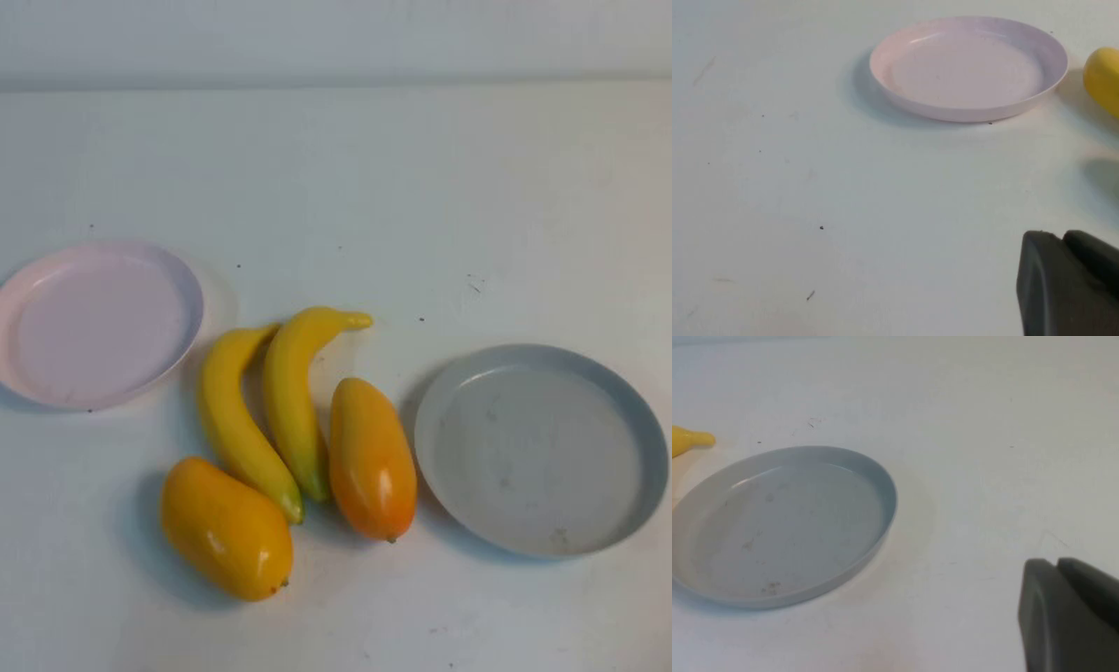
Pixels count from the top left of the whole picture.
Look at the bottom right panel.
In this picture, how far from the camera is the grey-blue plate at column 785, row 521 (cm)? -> 36.3 cm
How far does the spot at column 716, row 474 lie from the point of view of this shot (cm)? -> 39.5 cm
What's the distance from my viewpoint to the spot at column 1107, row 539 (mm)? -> 317 mm
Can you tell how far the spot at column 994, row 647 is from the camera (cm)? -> 26.0 cm
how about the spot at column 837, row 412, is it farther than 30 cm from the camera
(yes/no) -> Yes
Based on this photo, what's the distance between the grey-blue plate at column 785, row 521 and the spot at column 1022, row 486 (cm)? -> 20.8 cm
